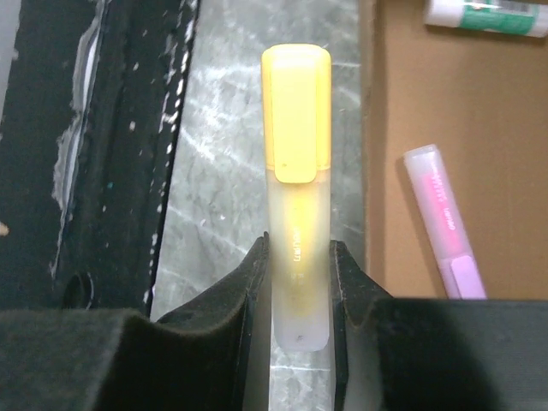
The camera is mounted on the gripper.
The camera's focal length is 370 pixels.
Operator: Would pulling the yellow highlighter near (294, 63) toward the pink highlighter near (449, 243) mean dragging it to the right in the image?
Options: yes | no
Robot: yes
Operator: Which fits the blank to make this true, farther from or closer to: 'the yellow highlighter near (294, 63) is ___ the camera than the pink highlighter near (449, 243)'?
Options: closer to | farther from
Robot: closer to
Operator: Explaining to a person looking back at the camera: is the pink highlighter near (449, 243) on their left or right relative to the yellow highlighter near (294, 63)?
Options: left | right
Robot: left
